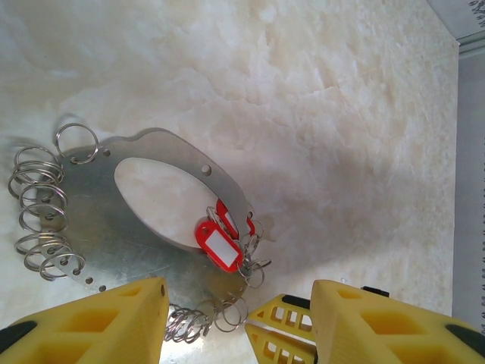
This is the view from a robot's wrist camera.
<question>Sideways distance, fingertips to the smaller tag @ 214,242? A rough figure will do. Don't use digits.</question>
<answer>Nineteen millimetres left.</answer>
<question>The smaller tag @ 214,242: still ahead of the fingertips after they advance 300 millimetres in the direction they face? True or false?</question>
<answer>False.</answer>
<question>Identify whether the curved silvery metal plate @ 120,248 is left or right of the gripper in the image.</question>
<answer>Left.</answer>
